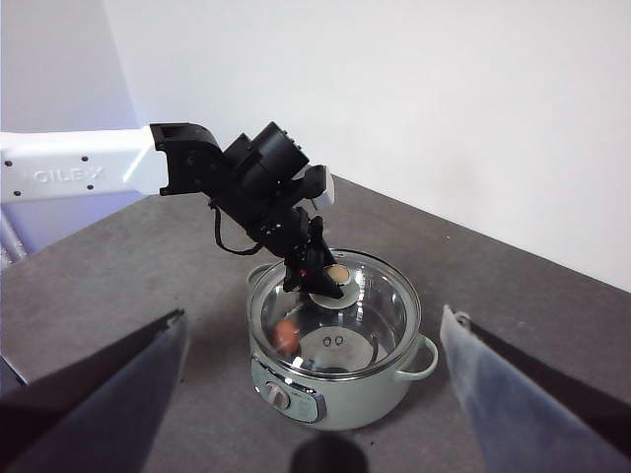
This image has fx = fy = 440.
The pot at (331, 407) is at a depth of 56 cm.
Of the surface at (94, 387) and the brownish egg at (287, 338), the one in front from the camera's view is the surface at (94, 387).
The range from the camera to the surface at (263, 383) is 58 cm.
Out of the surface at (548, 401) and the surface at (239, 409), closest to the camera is the surface at (548, 401).
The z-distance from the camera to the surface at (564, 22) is 67 cm.
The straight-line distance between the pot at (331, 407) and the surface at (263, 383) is 9 cm.
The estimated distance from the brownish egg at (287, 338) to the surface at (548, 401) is 59 cm.
